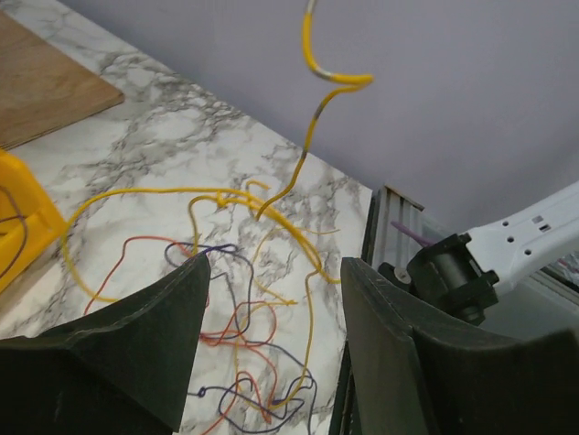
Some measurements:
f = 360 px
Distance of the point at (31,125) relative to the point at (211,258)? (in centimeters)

24.9 cm

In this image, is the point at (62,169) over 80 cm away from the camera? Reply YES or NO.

NO

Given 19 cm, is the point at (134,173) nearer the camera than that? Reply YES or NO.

NO

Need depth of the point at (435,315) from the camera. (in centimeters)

8.3 cm

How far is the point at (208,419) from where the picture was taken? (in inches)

4.1 in

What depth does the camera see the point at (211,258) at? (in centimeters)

40.3 cm

